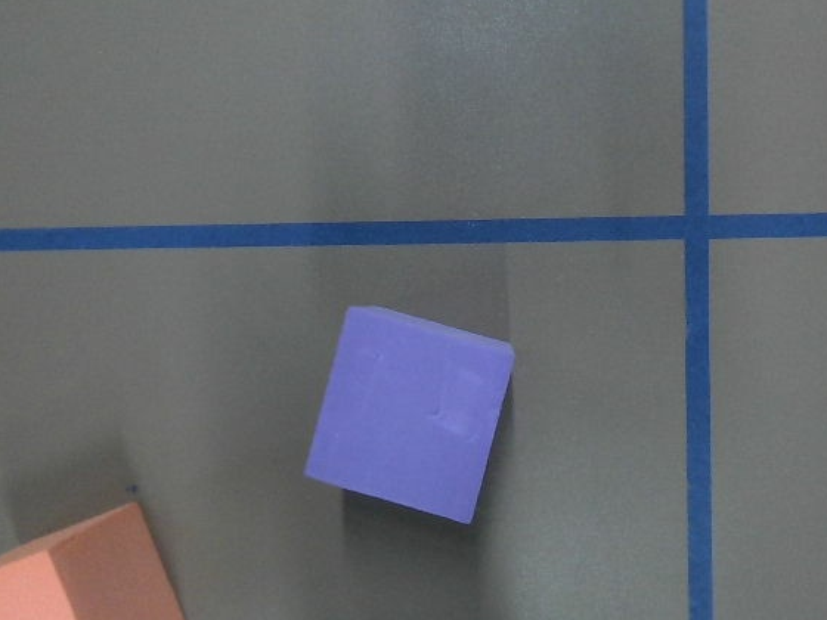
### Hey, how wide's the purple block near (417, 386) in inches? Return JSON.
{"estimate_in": 2.3}

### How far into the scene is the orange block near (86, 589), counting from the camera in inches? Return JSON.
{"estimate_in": 10.0}

